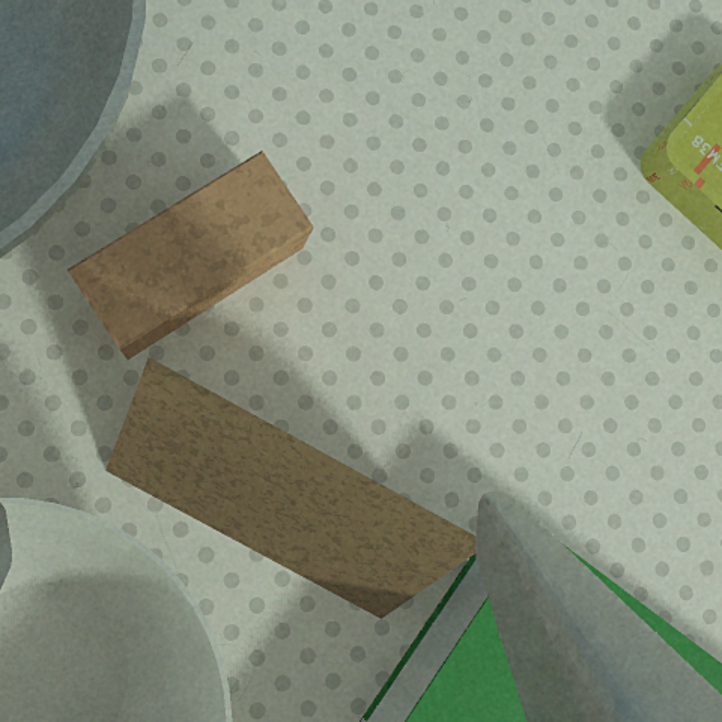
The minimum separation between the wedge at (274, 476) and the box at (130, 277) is 9 mm.
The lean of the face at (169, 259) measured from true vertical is 90 deg.
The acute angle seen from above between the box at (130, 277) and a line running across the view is 34 deg.
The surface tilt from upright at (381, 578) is 30 deg.
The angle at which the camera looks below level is 77 deg.
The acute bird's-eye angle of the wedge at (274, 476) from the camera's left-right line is 28 deg.
